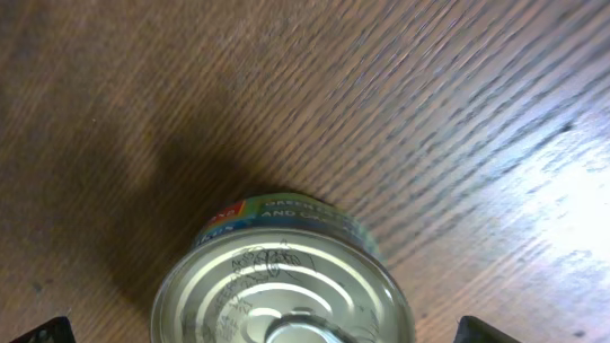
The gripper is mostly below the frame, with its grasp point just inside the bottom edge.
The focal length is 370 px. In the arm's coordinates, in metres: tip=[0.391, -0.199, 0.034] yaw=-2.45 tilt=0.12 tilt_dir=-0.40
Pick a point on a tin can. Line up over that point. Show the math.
Tin can: at (282, 320)
Spot straight below the gripper: (269, 312)
Offset right in the image ≈ 0.004 m
Offset up in the image ≈ -0.002 m
Image right, in the arm's axes = (cos(yaw), sin(yaw)) = (cos(-2.45), sin(-2.45)) = (-0.770, -0.638)
Image up, in the arm's axes = (-sin(yaw), cos(yaw)) = (0.638, -0.770)
Move = offset right × image right + offset up × image up = 0.004 × (-0.770, -0.638) + (-0.002) × (0.638, -0.770) = (-0.004, -0.001) m
New position = tip + move = (0.391, -0.199) + (-0.004, -0.001) = (0.387, -0.200) m
Distance to move = √((-0.004)² + (-0.001)²) = 0.004 m
Already lined up (within 0.02 m)? 0.004 < 0.02, so yes
